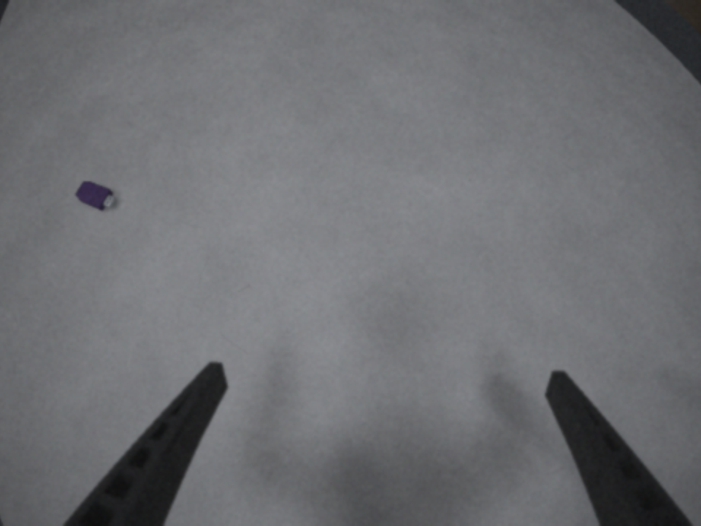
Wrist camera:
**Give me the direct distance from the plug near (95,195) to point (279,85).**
Just about 15.6 cm.

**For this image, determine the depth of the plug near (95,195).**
Looks like 22.3 cm.

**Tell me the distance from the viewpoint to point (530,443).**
The depth is 18.3 cm.

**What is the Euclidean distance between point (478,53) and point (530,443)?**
Around 31.8 cm.

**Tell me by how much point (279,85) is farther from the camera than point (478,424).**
Something like 8.4 cm.

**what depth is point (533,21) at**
About 34.1 cm.

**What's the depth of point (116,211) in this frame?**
22.6 cm from the camera.

